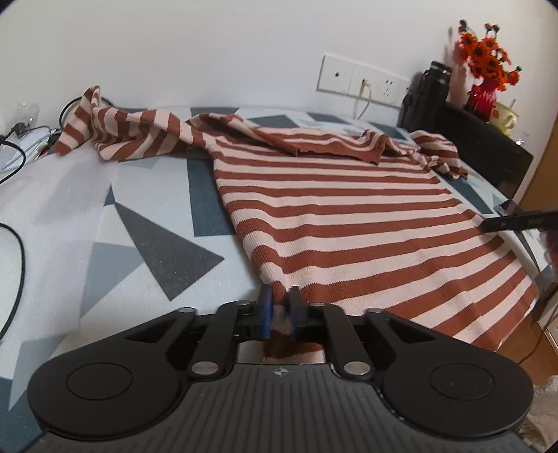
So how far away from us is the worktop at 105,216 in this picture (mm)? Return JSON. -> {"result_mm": 200}
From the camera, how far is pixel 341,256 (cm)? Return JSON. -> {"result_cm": 19.8}
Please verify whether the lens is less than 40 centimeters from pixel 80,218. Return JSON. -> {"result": true}
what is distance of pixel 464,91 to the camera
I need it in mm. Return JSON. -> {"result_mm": 680}
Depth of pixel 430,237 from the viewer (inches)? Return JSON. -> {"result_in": 9.5}
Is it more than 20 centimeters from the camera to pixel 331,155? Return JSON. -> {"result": true}
